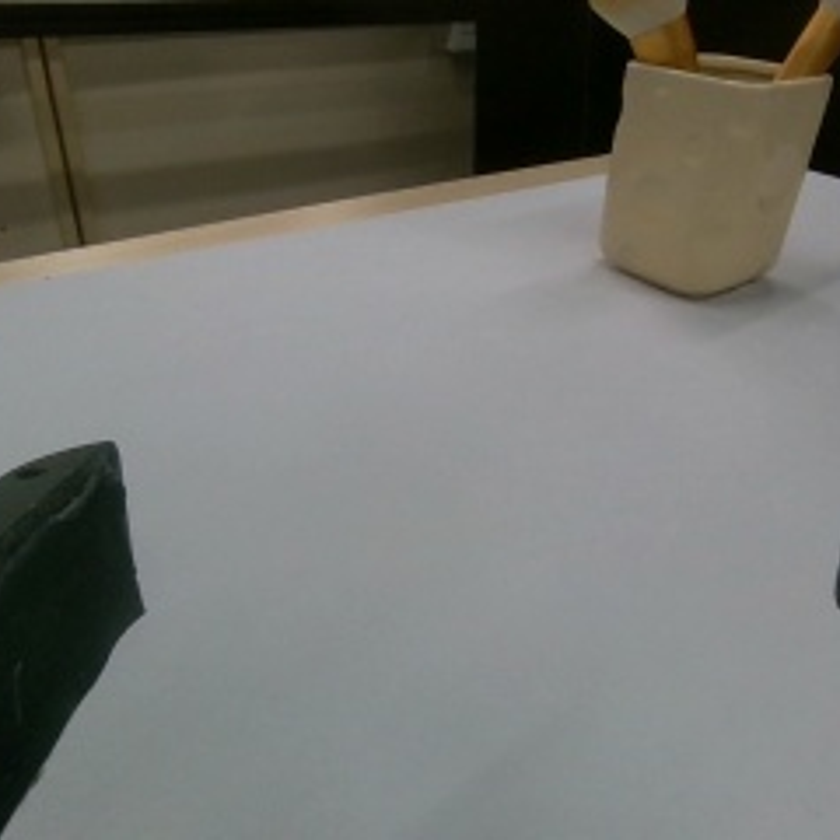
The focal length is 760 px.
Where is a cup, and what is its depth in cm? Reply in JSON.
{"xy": [715, 131], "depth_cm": 35.8}
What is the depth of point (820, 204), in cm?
55.2
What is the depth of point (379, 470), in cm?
27.2
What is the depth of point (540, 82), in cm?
134.2
